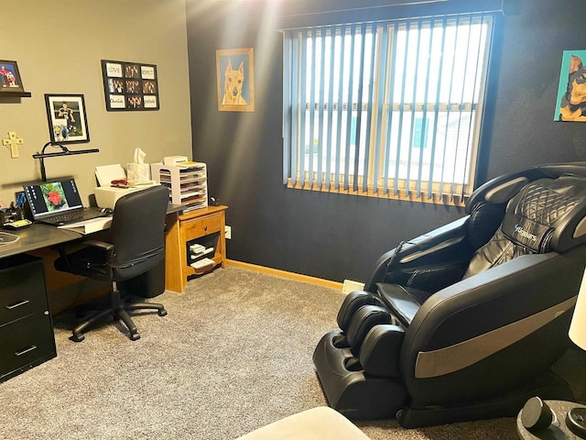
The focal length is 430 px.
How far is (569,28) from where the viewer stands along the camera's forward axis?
98.5 inches

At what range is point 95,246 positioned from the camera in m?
2.55

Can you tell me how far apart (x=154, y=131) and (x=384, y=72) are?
1966mm

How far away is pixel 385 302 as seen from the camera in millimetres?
2283

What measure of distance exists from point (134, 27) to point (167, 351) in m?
2.48

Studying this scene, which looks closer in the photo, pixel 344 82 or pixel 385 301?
pixel 385 301

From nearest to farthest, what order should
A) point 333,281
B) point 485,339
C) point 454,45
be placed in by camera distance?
point 485,339
point 454,45
point 333,281

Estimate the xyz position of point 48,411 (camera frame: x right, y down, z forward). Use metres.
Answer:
(-1.18, 0.93, 2.09)

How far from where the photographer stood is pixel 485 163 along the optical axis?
9.41 feet

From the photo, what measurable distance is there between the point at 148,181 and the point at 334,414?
7.95 ft

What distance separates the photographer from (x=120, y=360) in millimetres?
2514

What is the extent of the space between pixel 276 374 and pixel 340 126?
1.83m

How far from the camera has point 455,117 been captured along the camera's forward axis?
2.87m

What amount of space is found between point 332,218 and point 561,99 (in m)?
1.73

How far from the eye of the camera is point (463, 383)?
6.31 ft

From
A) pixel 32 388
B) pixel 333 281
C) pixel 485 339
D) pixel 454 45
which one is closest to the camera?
pixel 485 339

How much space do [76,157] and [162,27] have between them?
1361mm

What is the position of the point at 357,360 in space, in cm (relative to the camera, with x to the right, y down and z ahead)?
(31, 68, 207)

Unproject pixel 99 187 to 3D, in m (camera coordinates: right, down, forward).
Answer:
(-1.46, -0.24, 3.23)

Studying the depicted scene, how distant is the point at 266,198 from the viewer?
3.76 m

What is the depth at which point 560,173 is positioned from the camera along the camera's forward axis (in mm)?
2332

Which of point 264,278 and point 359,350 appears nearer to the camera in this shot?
point 359,350

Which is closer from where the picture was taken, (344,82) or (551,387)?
(551,387)
